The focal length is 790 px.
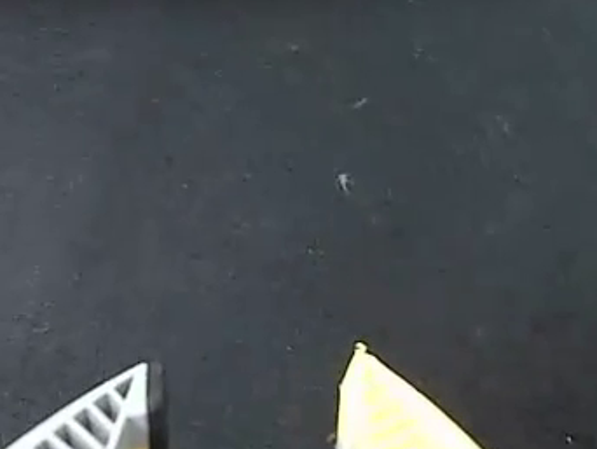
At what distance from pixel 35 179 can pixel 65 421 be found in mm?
213

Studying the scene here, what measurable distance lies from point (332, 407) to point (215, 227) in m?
0.081

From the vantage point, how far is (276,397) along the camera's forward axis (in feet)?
0.897

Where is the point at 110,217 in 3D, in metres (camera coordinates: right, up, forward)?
(-0.072, 0.003, 0.299)

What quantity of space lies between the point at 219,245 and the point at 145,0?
0.417 ft

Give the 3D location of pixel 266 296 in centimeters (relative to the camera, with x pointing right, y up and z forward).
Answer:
(-1.2, -2.6, 29.2)

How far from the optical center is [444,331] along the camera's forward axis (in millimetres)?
294

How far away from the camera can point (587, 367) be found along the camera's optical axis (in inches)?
11.59

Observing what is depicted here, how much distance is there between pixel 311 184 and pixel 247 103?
4.6cm

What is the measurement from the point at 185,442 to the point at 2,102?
0.527ft

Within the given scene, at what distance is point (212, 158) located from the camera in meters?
0.318

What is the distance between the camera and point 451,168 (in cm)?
33.0

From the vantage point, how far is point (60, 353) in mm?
270

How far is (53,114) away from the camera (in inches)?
12.55

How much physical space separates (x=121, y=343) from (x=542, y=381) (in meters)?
0.148

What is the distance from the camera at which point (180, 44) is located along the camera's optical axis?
34.5cm

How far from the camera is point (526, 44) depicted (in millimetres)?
367

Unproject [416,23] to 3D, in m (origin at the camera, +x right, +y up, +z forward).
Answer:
(0.051, 0.089, 0.366)
